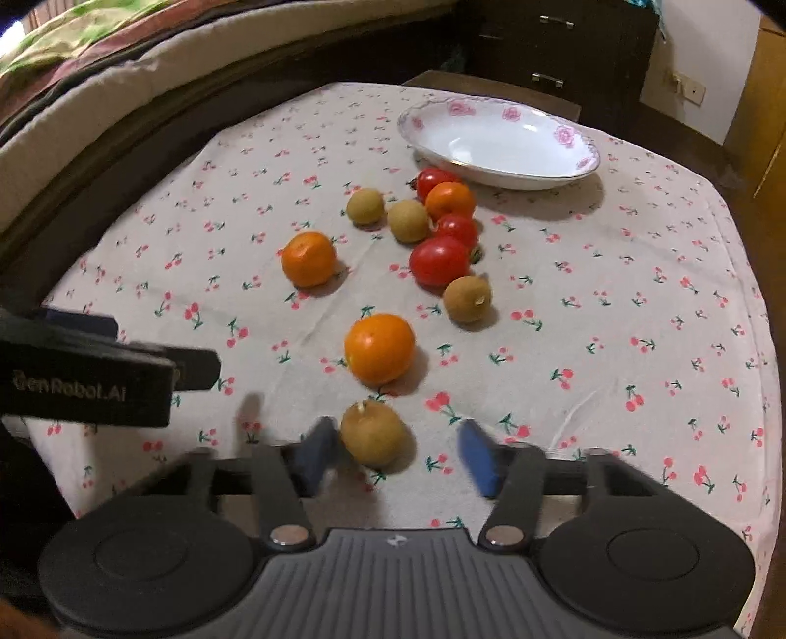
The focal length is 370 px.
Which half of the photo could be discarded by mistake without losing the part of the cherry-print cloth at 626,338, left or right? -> Left
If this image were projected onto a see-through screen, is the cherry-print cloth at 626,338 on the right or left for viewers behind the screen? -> Left
